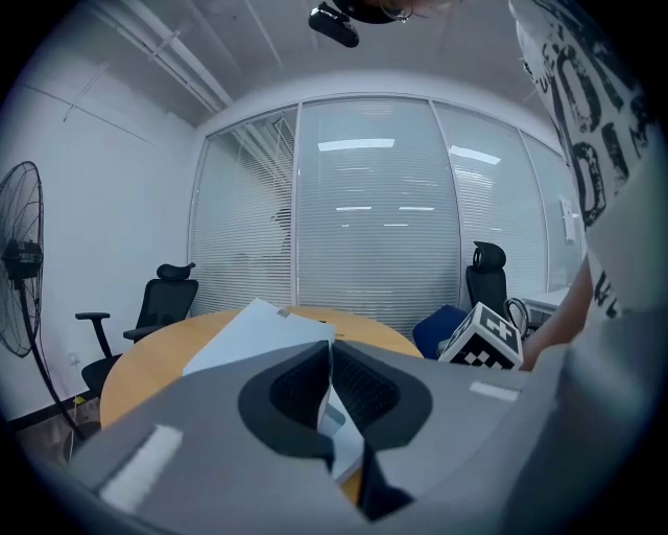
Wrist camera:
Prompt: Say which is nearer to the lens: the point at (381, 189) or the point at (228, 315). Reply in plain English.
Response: Closer: the point at (228, 315)

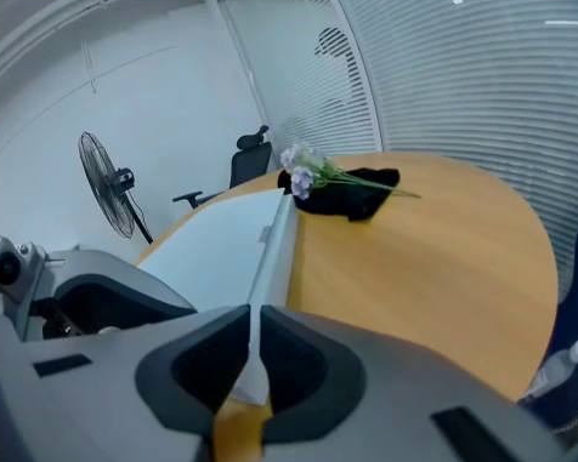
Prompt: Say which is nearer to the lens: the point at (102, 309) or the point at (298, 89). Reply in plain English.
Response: Closer: the point at (102, 309)

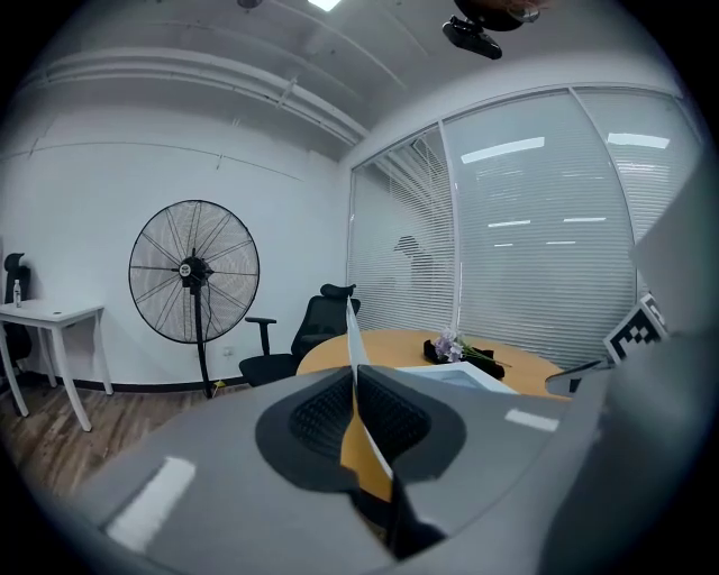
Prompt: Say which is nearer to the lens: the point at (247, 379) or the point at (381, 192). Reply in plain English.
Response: Closer: the point at (247, 379)

